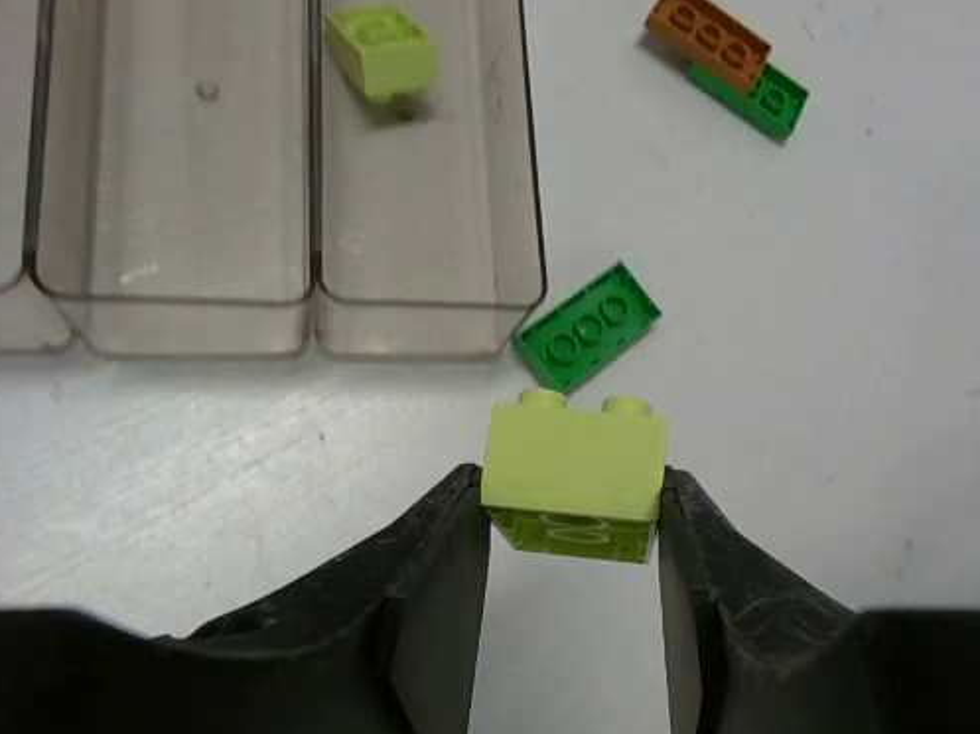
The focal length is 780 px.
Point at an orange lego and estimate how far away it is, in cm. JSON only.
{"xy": [702, 32], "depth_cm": 39.3}
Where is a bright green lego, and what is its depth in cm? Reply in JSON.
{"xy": [387, 56], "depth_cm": 30.8}
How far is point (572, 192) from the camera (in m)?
0.365
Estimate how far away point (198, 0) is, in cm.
32.1
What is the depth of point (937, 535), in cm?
39.2
